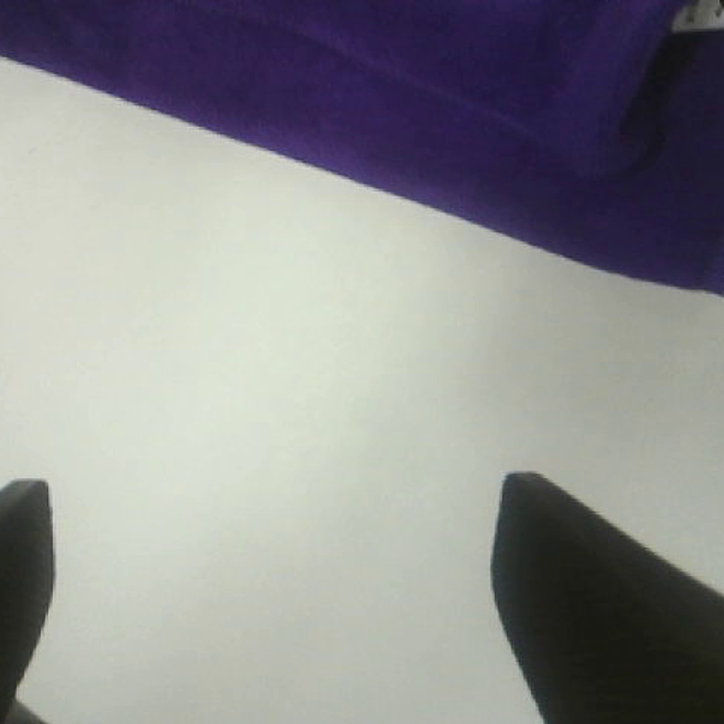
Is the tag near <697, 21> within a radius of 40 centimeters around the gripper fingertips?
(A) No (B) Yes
B
